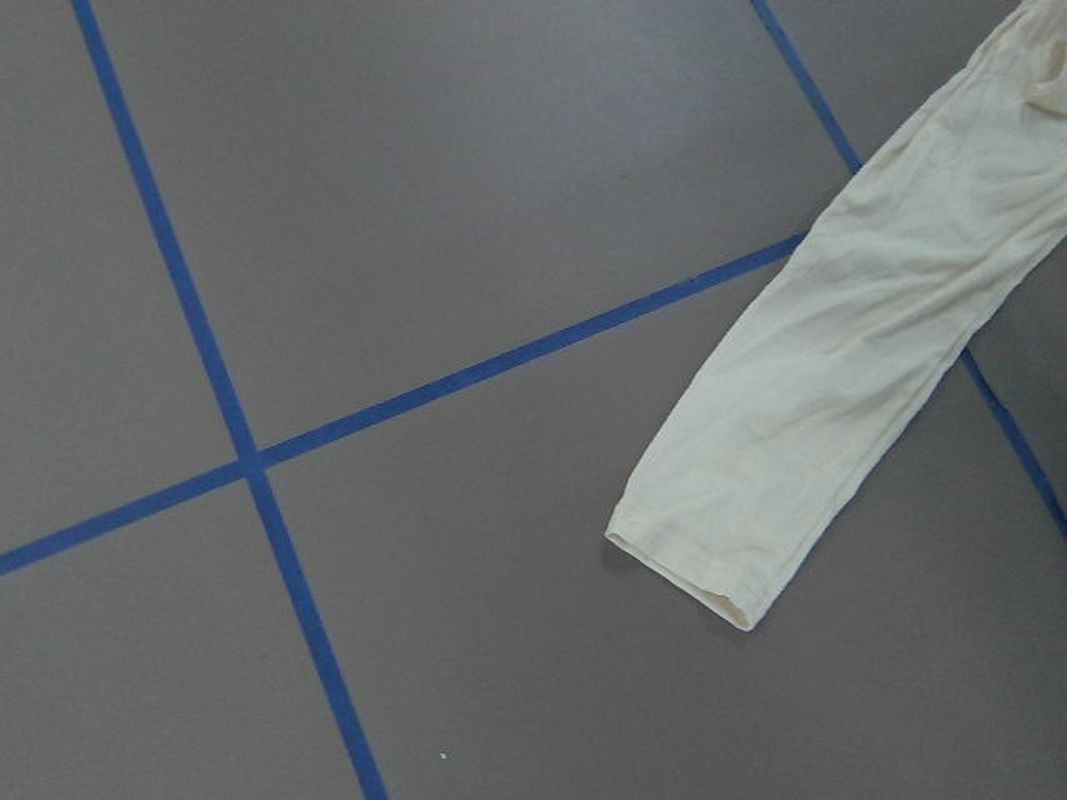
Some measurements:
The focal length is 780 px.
In real life, the cuff near x=684, y=560 is about 0.094 m long.
The estimated width of the cuff near x=684, y=560 is 0.023 m.
